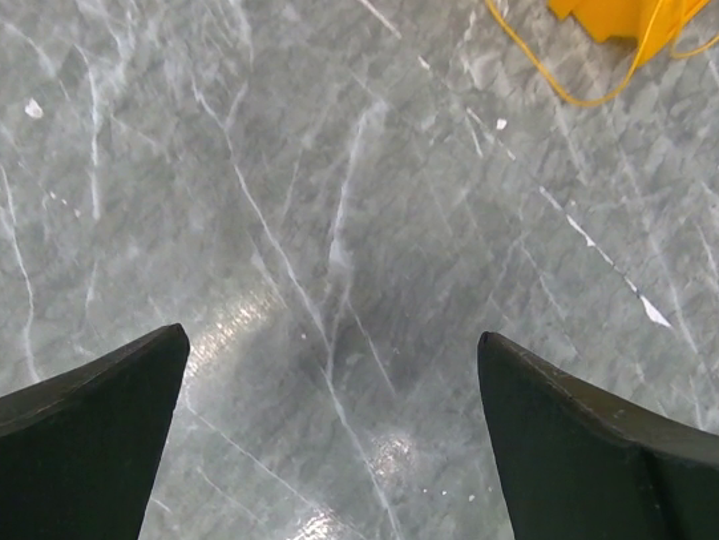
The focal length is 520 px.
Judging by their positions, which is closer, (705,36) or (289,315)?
(289,315)

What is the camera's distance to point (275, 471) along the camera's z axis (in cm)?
27.0

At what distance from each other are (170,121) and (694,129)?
12.03 inches

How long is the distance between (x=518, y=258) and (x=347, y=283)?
9.8cm

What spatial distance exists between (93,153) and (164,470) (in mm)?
172

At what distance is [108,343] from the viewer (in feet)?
0.880

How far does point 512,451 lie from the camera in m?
0.118

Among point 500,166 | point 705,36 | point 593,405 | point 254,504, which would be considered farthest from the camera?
point 705,36

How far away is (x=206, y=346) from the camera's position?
273 mm

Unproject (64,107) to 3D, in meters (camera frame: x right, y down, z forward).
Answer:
(-0.160, -0.088, 0.278)

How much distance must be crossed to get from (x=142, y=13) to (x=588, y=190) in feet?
0.890

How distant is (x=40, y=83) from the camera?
0.912 ft

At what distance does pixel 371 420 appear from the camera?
278mm

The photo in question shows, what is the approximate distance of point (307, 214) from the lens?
0.937 feet

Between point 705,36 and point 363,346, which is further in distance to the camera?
point 705,36

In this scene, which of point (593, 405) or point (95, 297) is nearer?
point (593, 405)

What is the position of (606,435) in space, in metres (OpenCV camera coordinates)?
(0.037, 0.025, 0.077)

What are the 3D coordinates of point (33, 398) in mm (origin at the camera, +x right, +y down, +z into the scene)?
(-58, 23, 90)

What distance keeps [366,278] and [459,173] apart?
0.080 metres

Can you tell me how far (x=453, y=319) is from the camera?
0.944 feet

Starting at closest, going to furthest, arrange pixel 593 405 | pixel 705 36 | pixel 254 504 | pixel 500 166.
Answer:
pixel 593 405 → pixel 254 504 → pixel 500 166 → pixel 705 36

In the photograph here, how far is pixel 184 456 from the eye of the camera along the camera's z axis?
26.6cm

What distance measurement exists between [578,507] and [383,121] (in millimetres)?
245
